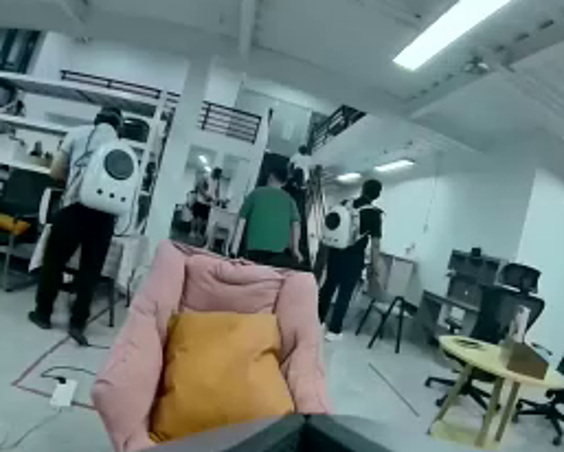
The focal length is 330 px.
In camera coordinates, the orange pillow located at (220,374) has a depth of 0.84 m.
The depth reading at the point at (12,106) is 2.97 m.
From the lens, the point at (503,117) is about 3.30 m away.
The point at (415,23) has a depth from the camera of 2.28 m.
